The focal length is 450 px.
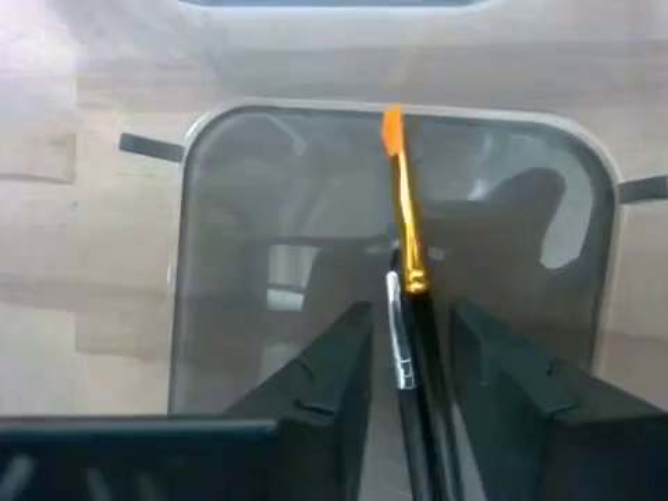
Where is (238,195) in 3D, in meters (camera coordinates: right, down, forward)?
(-0.028, -0.017, 0.140)

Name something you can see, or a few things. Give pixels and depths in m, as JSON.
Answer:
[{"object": "thin paintbrush", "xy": [400, 209], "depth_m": 0.122}, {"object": "tray", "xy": [253, 279], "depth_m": 0.140}]

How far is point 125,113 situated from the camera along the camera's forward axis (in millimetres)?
152

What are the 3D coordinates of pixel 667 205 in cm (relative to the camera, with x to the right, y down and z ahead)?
(8.1, -1.1, 10.2)

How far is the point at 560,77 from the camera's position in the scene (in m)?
0.108

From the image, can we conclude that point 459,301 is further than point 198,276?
No

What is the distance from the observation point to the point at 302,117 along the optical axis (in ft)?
0.432

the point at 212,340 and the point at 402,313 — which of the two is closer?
the point at 402,313

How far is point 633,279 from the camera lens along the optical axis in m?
0.105

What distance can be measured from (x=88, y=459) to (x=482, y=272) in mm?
101

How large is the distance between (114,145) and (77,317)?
6.1 centimetres

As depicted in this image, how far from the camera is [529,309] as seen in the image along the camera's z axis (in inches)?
4.50

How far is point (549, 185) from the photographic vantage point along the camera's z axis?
111 mm

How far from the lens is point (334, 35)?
127 mm

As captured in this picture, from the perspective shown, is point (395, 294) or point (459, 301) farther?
point (395, 294)

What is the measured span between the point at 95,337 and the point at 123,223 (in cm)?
4.1

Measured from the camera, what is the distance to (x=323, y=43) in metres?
0.128

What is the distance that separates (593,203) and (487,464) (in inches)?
2.69
